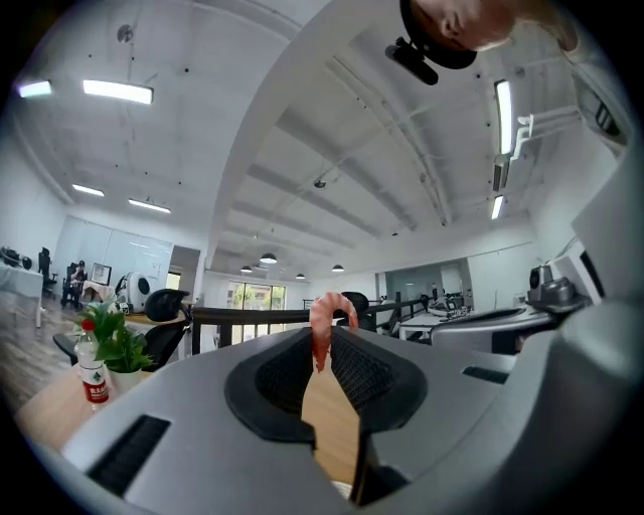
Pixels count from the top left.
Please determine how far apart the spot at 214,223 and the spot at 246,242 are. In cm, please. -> Around 397.6 centimeters
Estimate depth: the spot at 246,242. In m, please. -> Around 5.853 meters
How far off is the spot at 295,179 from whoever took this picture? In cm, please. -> Around 331.0 centimeters
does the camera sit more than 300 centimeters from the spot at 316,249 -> Yep
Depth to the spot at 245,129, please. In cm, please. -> Around 79.7 centimeters
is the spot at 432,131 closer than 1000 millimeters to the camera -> Nope
